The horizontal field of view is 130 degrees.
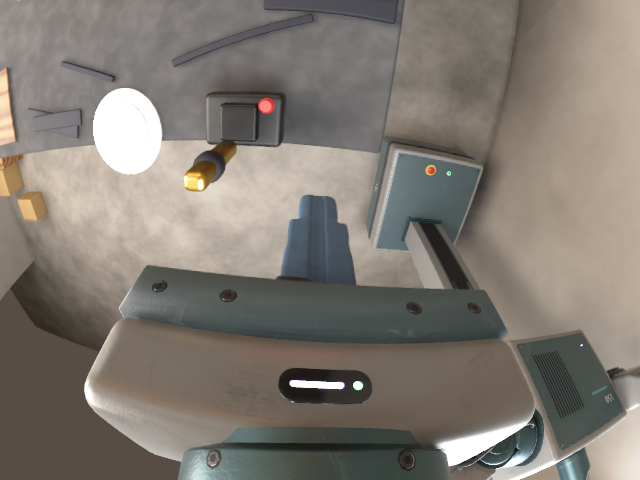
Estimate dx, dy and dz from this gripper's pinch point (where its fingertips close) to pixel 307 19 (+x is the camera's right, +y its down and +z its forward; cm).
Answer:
(-1.8, -34.1, 19.6)

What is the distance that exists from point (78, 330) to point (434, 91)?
4.02 metres

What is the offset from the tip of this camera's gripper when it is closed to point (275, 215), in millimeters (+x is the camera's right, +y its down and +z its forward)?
(-242, -117, 1362)

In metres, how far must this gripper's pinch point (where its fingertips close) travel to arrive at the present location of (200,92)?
0.42

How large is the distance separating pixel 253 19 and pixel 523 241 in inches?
49.64

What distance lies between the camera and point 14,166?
3.813 feet

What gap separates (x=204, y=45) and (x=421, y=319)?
528 mm

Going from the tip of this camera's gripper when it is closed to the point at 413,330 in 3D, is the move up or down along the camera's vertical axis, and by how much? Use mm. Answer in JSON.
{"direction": "down", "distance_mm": 40}

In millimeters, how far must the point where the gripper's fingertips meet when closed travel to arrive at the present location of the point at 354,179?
1291

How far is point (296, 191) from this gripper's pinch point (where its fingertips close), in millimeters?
1309

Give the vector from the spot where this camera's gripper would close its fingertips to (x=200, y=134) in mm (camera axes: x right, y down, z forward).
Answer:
(-225, -183, 312)

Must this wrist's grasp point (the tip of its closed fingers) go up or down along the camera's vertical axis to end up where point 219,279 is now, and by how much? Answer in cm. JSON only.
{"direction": "down", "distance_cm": 2.8}

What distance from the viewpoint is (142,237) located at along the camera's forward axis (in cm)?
160.0

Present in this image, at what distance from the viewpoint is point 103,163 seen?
1296mm

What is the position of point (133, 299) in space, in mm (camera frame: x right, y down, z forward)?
(-50, 16, 63)

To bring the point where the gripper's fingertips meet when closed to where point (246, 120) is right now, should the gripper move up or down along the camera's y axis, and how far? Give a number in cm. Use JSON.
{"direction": "up", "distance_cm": 15.9}

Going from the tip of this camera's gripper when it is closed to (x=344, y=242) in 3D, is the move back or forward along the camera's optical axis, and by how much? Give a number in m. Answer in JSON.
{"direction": "back", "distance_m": 0.043}

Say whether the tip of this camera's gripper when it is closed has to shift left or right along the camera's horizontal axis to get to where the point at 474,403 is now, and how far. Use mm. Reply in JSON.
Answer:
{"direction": "right", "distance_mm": 36}

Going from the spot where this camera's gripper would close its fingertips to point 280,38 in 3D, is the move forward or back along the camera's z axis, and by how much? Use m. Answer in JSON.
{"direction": "forward", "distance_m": 0.220}

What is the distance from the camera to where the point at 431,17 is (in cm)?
92.8
